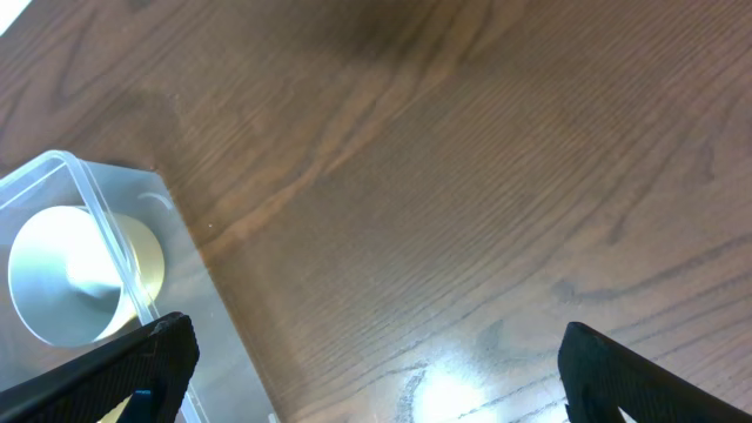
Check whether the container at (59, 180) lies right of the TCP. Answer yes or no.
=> no
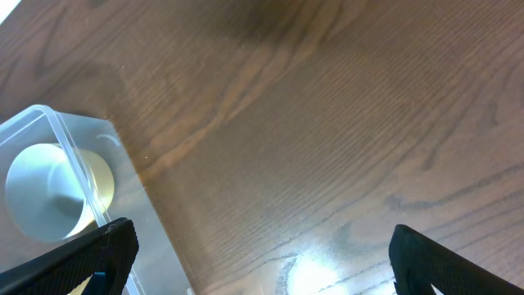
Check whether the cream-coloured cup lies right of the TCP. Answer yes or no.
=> no
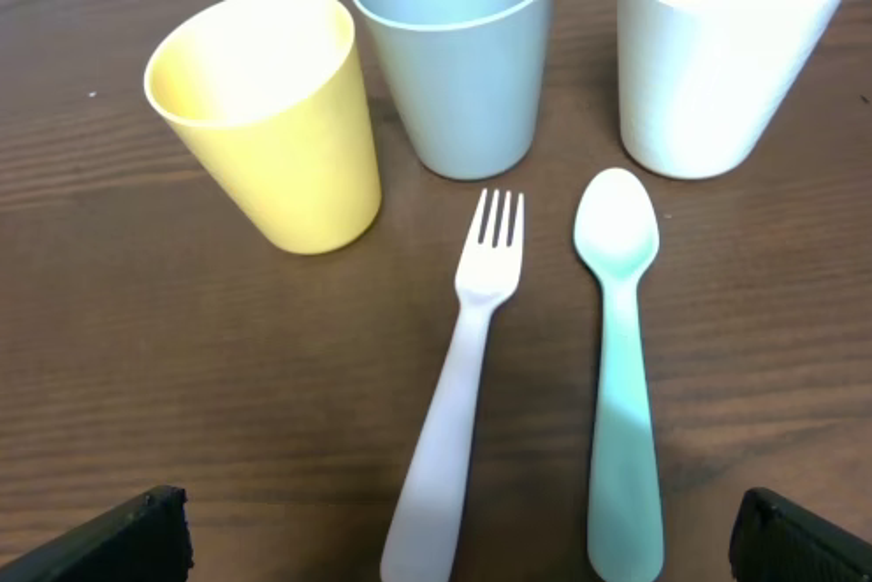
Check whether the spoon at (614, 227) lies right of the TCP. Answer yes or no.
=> yes
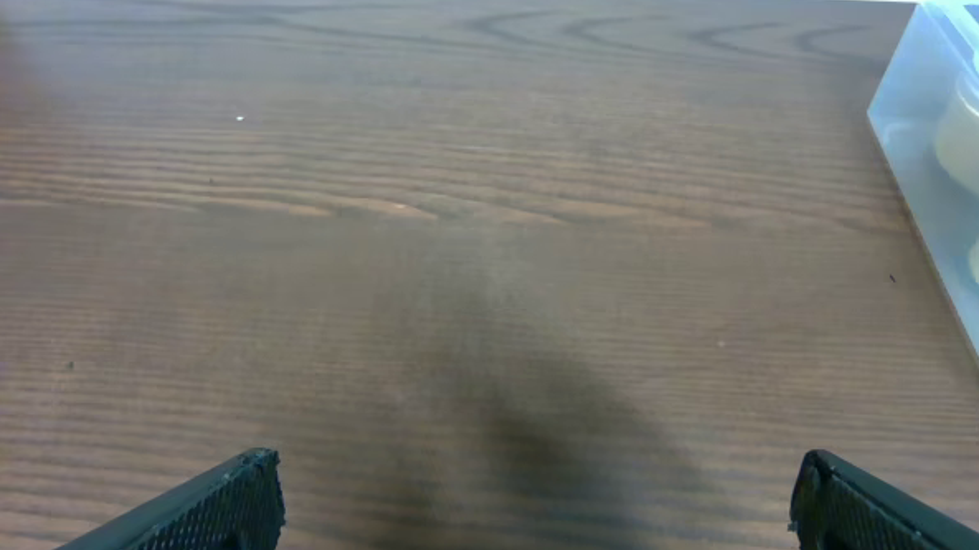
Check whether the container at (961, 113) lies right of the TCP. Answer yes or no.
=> yes
